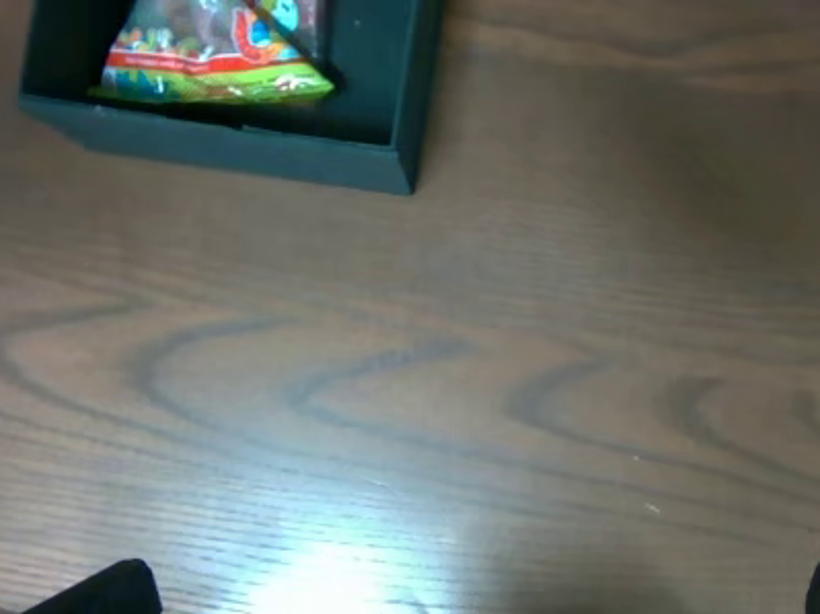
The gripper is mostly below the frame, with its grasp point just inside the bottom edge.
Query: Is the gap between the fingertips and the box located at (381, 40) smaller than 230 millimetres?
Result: No
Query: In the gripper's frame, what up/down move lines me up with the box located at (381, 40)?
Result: Up: 85 millimetres
